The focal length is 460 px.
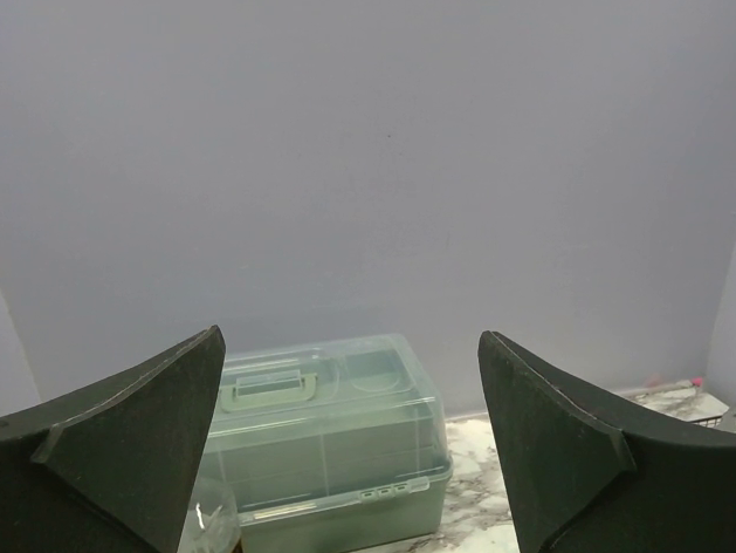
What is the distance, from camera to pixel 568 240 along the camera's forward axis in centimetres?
76.3

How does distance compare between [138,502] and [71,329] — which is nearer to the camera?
[138,502]

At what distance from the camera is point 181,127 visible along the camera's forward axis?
0.616 metres

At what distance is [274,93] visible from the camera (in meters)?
0.621

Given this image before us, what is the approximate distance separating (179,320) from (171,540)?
0.640 metres

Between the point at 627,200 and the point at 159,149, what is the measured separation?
2.393 feet

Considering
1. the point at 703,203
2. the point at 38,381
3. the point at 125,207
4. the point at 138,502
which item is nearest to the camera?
the point at 138,502

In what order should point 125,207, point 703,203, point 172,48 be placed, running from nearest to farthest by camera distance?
point 172,48 < point 125,207 < point 703,203

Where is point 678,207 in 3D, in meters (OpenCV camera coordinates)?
(0.532, -0.117, 0.776)

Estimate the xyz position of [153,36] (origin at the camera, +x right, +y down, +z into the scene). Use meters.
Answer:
(-0.269, -0.300, 0.576)

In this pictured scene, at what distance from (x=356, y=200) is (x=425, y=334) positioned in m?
0.255

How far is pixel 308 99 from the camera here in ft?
2.067

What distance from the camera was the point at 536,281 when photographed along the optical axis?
0.777m

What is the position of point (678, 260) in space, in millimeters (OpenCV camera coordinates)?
(556, -28, 810)

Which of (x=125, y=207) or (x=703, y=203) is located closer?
(x=125, y=207)

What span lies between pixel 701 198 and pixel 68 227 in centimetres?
100.2

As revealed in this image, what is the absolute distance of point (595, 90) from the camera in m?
0.689

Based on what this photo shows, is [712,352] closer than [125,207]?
No

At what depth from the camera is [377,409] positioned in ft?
1.699

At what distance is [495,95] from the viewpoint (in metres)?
0.668

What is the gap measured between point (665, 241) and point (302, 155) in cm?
64.0

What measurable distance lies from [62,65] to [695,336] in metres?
1.122

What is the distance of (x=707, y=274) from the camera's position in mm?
829
